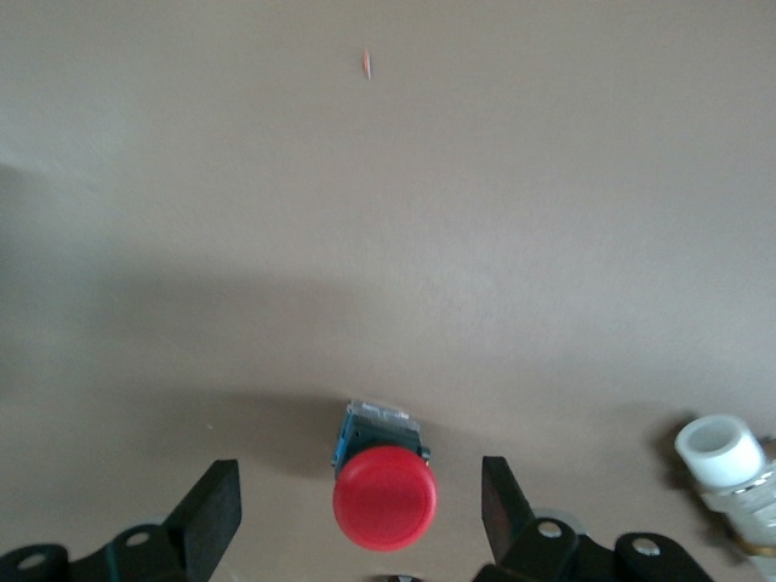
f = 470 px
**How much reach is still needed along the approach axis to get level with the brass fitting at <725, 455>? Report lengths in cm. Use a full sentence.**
Looking down the gripper's axis, the fingertips are behind the brass fitting at <725, 455> by 6 cm.

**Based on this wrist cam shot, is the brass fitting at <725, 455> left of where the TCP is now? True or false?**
false

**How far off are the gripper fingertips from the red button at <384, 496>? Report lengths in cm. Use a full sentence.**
The red button at <384, 496> sits 1 cm from the gripper's fingertips.

